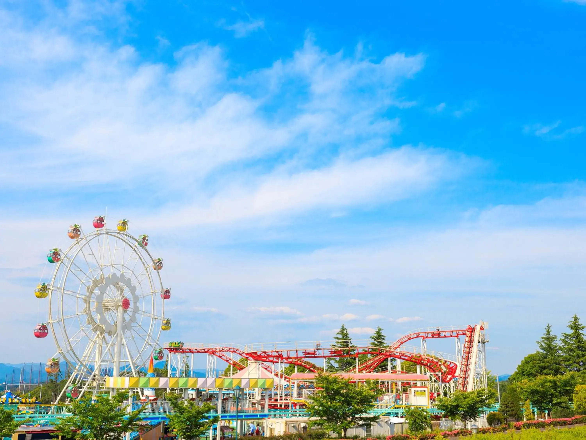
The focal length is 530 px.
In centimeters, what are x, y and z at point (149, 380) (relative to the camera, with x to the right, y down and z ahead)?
(-962, 1072, 3541)

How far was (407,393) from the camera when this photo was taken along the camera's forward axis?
4497 cm

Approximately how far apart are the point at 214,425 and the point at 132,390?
11.3m

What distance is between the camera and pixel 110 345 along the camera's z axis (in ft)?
149

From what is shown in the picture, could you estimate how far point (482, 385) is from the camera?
47.9 metres

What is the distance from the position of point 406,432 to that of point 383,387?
15.8 m

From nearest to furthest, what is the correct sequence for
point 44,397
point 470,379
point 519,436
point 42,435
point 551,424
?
1. point 519,436
2. point 42,435
3. point 551,424
4. point 470,379
5. point 44,397

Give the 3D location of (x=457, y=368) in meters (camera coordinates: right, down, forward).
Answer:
(15.19, 13.75, 48.84)

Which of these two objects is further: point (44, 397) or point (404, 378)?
point (44, 397)

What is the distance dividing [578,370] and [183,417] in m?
58.3

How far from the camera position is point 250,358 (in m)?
54.7

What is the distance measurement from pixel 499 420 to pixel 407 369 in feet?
105

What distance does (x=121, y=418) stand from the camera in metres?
25.5

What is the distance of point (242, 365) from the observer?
56625 mm

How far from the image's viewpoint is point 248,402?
39406 millimetres

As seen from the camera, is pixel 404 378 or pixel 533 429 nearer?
pixel 533 429

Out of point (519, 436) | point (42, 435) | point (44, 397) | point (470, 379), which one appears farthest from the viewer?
point (44, 397)

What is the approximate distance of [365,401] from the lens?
31.5 metres

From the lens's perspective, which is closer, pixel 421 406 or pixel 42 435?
pixel 42 435

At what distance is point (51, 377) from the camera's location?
242 feet

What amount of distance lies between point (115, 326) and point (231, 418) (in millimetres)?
16330

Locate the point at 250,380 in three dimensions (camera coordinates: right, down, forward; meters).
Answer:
(-3.00, 11.40, 37.47)

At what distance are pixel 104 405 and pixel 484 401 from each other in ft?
81.6
